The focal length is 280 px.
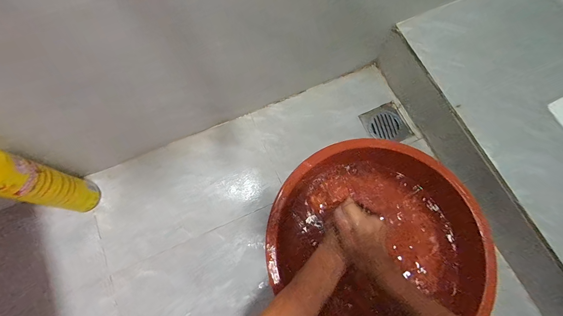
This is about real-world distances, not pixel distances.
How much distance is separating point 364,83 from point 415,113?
0.142 metres

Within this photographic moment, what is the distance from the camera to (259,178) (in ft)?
2.040

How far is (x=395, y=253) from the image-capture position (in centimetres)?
58.6

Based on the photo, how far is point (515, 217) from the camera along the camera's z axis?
0.550m

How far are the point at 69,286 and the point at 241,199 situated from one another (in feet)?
1.223

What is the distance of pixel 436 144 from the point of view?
65.5 cm

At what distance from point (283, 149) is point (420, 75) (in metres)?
0.340

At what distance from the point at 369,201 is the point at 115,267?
0.541 metres

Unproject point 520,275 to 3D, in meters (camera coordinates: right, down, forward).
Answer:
(0.498, 0.246, 0.578)

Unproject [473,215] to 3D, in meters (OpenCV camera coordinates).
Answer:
(0.351, 0.106, 0.507)

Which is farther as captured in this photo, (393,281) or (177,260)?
(177,260)

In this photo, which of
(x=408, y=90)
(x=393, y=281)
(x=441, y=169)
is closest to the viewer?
(x=393, y=281)

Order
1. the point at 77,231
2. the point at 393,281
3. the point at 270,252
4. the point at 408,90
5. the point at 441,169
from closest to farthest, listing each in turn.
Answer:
the point at 393,281, the point at 270,252, the point at 441,169, the point at 77,231, the point at 408,90

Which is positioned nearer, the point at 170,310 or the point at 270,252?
the point at 270,252

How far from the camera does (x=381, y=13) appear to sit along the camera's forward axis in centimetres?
63.6

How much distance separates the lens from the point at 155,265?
575 millimetres

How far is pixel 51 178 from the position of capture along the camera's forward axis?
1.546 ft

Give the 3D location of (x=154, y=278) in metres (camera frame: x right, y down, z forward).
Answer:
(-0.259, 0.247, 0.567)

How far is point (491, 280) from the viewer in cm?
50.1

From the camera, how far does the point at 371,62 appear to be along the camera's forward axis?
714 millimetres

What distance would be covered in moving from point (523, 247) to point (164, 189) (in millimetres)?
757

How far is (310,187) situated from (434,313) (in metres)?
0.286

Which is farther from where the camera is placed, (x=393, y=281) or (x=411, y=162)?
(x=411, y=162)
